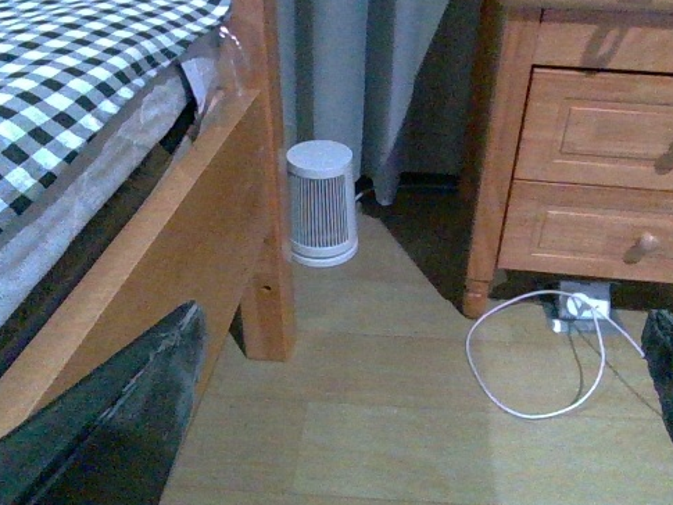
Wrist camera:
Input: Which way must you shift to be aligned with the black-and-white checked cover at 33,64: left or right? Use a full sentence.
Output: In the photo, the black-and-white checked cover at 33,64 is found to the left of the gripper.
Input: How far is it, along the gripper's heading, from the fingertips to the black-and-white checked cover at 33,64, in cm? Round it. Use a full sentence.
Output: Along where the gripper points, the separation between its tips and the black-and-white checked cover at 33,64 is 22 cm.
